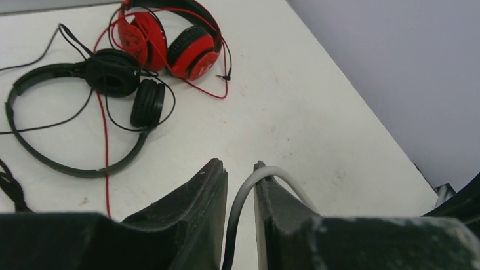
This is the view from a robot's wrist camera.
1. How much space is there between your fingertips and the black headphones near (111, 70)?
29 cm
2. How far does the hand need to go straight ahead to be even with the red headphones near (190, 56)?
27 cm
3. What's the lateral misalignment of the red headphones near (190, 56) relative to the jaws?
left 8 cm
